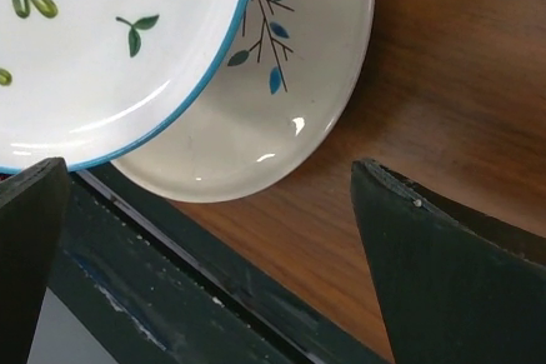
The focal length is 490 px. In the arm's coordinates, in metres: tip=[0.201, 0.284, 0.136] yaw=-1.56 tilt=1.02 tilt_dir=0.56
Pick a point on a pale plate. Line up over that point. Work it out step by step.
Pale plate: at (271, 104)
Spot straight below the gripper: (368, 133)
Gap right in the image ~ -0.033 m
Gap up in the image ~ 0.014 m
Image right, in the arm's axes = (cos(yaw), sin(yaw)) = (cos(-1.56), sin(-1.56)) = (0.011, -1.000)
Image up, in the arm's axes = (-sin(yaw), cos(yaw)) = (1.000, 0.011)
Move = gap right * image right + gap up * image up = -0.033 * (0.011, -1.000) + 0.014 * (1.000, 0.011) = (0.014, 0.033) m
Goal = tip + move = (0.201, 0.284) + (0.014, 0.033) = (0.215, 0.317) m
Distance to move = sqrt(0.014**2 + 0.033**2) = 0.036 m
Lined up already (within 0.02 m)? 0.036 >= 0.02, so no
